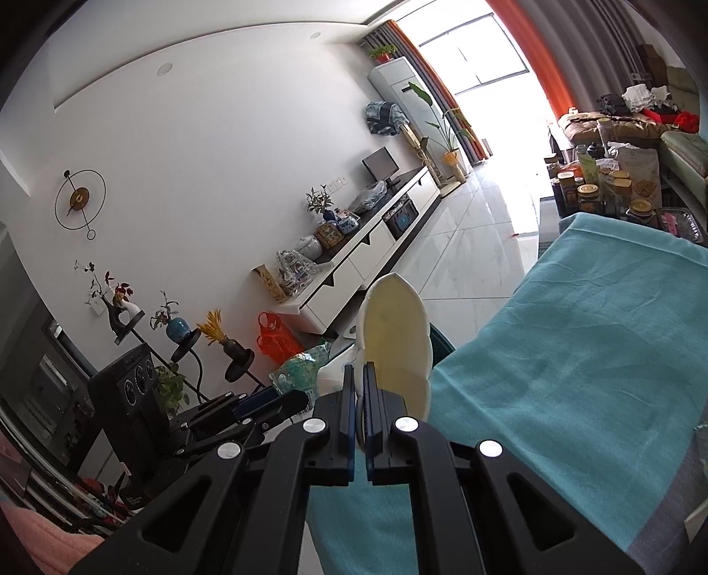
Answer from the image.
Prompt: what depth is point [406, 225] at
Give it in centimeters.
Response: 203.9 cm

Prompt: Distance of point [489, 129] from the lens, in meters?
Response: 2.458 m

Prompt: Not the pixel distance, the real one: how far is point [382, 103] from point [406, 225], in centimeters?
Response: 145.1 cm

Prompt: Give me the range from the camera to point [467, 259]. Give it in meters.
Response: 1.512 m

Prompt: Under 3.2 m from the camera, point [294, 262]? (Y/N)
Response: Y

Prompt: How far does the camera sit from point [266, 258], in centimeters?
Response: 169.6 cm

